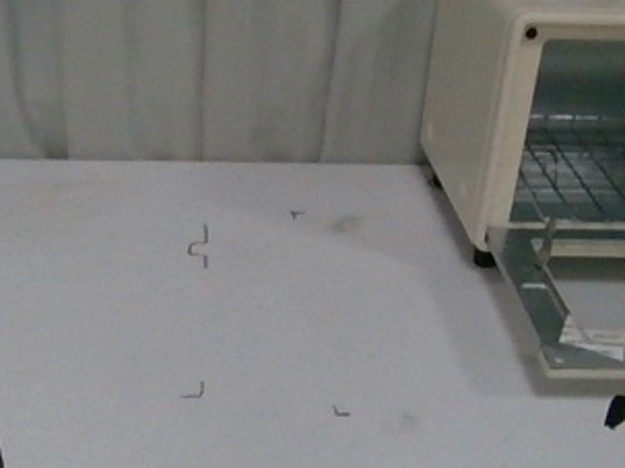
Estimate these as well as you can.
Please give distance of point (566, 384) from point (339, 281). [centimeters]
Roughly 17.7 centimeters.

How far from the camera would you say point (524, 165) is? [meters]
It's 0.730 meters away.

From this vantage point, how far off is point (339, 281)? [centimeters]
It's 61.9 centimeters away.

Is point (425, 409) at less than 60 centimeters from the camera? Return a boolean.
true

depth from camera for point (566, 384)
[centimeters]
It's roughly 52.5 centimeters from the lens.

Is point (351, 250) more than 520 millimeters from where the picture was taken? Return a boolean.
true

